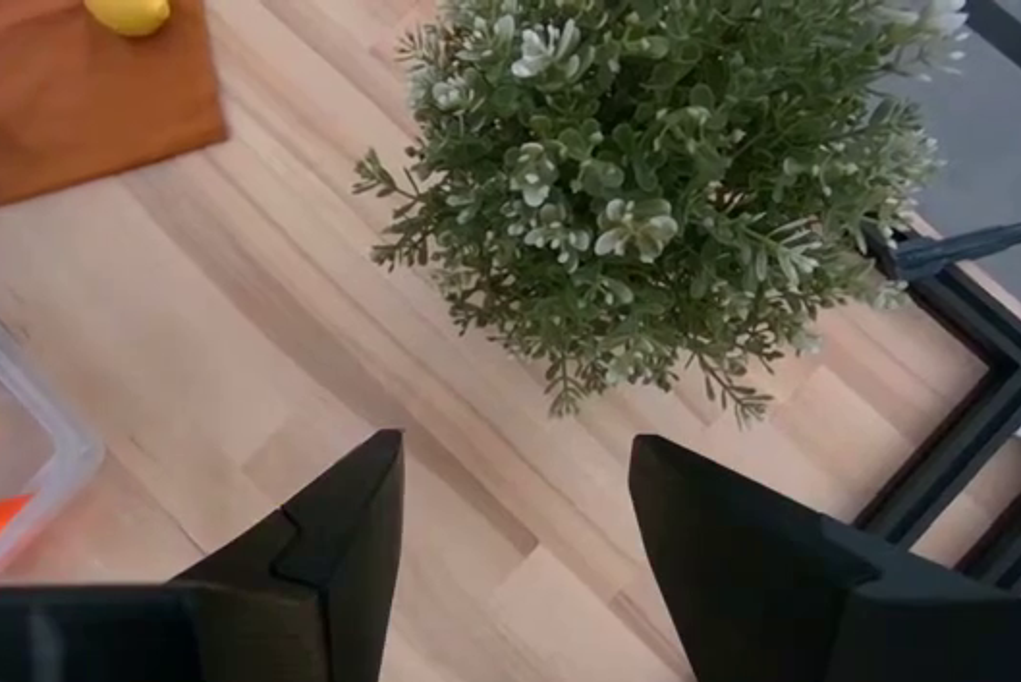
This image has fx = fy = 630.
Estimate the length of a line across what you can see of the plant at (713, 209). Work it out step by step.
Physical size ≈ 16.8 cm
Endpoints: (396, 209), (908, 209)
Size in the image = 908 - 396 = 512 px
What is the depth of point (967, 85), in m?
1.240
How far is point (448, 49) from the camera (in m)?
0.207
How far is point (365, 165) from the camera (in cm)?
23.0
